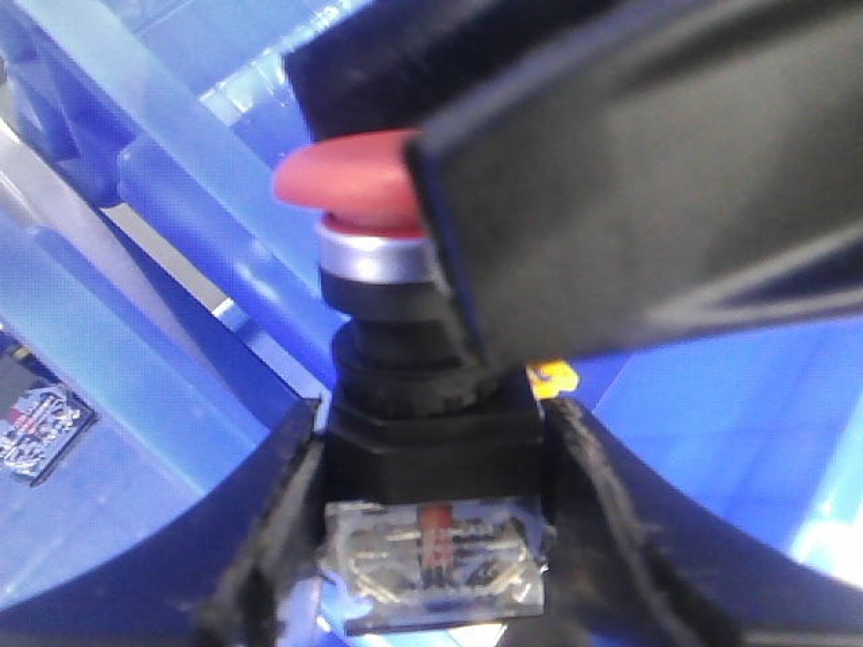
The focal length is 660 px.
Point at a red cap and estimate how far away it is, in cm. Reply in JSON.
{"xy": [352, 175], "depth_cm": 8.7}
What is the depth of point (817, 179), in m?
0.06
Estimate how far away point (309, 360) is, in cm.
17.7
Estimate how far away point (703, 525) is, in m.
0.08
